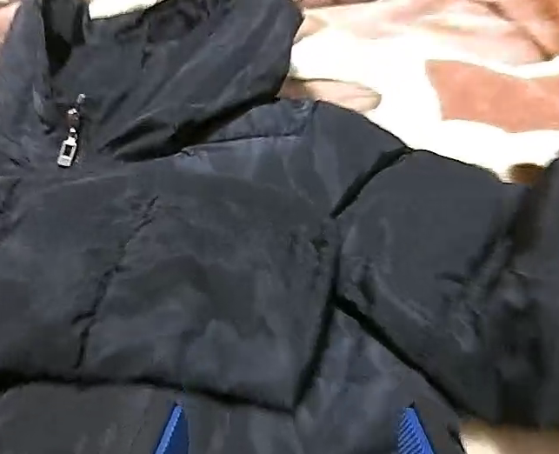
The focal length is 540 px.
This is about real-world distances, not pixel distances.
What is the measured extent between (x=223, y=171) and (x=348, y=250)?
3.71 inches

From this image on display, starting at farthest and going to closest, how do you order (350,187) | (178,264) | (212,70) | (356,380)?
(212,70)
(350,187)
(178,264)
(356,380)

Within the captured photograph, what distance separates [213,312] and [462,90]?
303mm

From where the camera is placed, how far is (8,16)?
0.597 m

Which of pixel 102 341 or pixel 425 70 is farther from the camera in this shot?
pixel 425 70

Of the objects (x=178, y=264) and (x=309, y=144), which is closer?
(x=178, y=264)

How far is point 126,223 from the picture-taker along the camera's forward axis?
0.283 m

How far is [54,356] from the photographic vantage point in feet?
0.796

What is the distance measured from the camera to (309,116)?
35.2 cm

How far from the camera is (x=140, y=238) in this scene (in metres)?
0.274

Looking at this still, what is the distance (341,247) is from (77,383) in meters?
0.155

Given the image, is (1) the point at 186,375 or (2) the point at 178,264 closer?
(1) the point at 186,375

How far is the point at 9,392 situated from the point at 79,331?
53 millimetres

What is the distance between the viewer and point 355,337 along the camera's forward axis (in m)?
0.254

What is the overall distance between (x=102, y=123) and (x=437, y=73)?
0.949 feet

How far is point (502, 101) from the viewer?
16.22 inches

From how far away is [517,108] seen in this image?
403 mm

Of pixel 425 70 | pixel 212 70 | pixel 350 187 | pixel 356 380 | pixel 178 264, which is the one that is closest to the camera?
pixel 356 380

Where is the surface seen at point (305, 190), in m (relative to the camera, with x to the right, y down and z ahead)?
(0.015, -0.022, 0.318)

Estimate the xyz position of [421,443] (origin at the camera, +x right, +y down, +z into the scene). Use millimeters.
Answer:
(28, 42, 95)

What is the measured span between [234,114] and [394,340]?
191mm

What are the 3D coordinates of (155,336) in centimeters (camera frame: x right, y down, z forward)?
(-5.9, 5.1, 24.4)

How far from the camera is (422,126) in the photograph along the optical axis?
15.61 inches
